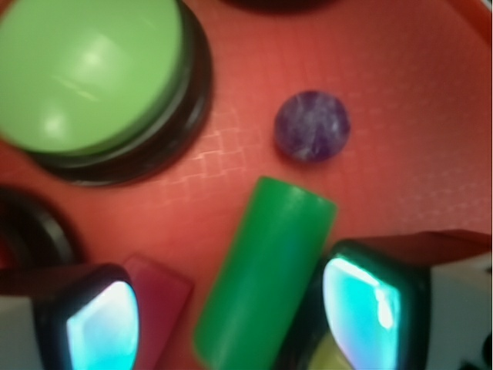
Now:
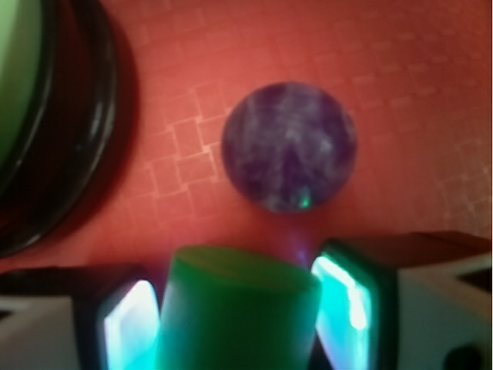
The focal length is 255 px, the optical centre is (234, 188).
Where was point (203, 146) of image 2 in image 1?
[238, 147]
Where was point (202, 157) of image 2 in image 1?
[237, 154]
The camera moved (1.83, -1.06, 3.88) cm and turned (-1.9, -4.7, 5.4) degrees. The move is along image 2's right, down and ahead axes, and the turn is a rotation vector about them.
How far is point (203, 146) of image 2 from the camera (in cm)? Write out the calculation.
In image 1: (238, 147)
Lens distortion: small
Without the rotation = (238, 147) rotated by (1.9, 4.7, -5.4) degrees = (255, 137)
Shift in x = 255 - 203 = 52 px
Pixels from centre = 255 - 234 = 21 px
Depth = (focal length * move right - pixels from centre * move ahead) / shift = (255 * 1.83 - 21 * 3.88) / 52 = (466.65 - 81.48) / 52 = 385.17 / 52 = 7.4 cm
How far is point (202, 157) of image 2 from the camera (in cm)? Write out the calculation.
In image 1: (237, 154)
Lens distortion: small
Without the rotation = (237, 154) rotated by (1.9, 4.7, -5.4) degrees = (254, 144)
Shift in x = 254 - 202 = 52 px
Pixels from centre = 254 - 234 = 20 px
Depth = (focal length * move right - pixels from centre * move ahead) / shift = (255 * 1.83 - 20 * 3.88) / 52 = (466.65 - 77.6) / 52 = 389.05 / 52 = 7.5 cm
